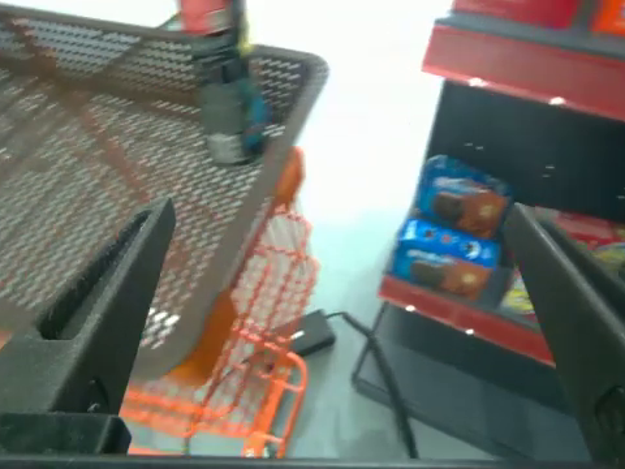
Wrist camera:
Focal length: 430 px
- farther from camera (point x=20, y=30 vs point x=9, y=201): point x=20, y=30
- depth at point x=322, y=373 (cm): 102
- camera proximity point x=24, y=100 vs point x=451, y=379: point x=24, y=100
